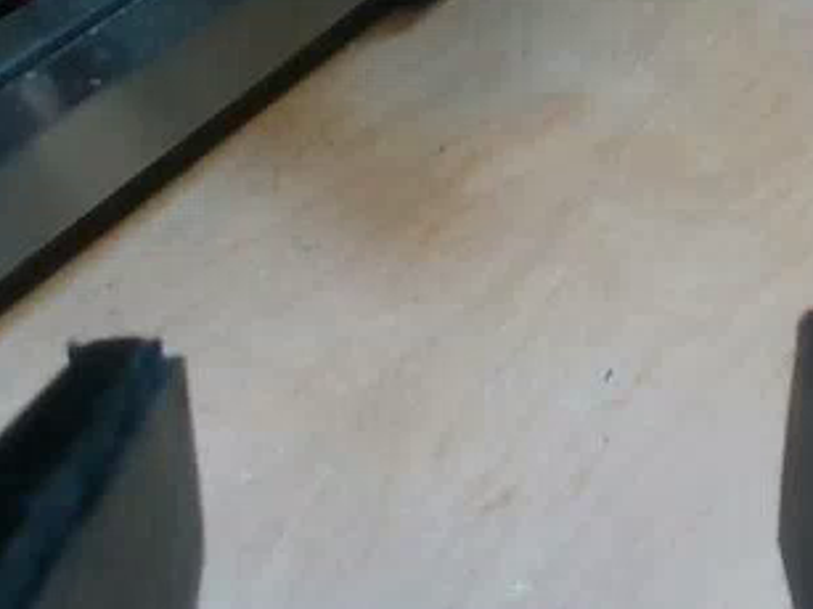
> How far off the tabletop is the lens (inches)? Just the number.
11.3
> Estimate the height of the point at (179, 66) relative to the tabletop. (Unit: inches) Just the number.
1.7
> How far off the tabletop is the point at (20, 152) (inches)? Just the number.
1.9
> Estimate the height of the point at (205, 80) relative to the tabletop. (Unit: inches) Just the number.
1.4
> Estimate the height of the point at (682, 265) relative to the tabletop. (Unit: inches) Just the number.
0.0
